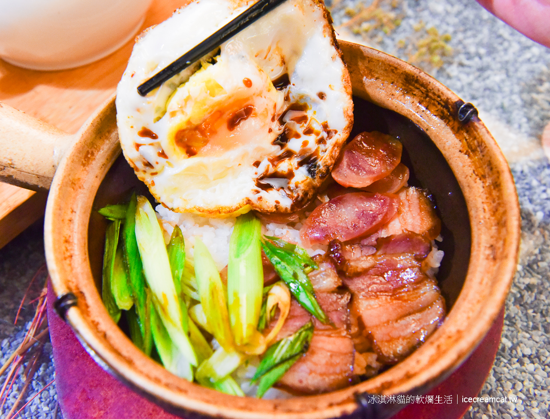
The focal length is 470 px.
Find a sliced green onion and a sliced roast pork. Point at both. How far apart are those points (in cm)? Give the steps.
Sliced green onion: at (160, 275), depth ≈ 17.6 cm
Sliced roast pork: at (394, 294), depth ≈ 17.3 cm
Difference across the image ≈ 8.7 cm
Depth difference = 17.6 - 17.3 = 0.3 cm
Distance = √(difference across the image² + depth difference²) = √(8.7² + 0.3²) = 8.7 cm
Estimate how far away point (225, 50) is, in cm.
17.6
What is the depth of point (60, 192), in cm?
17.3
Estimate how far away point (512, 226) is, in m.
0.157
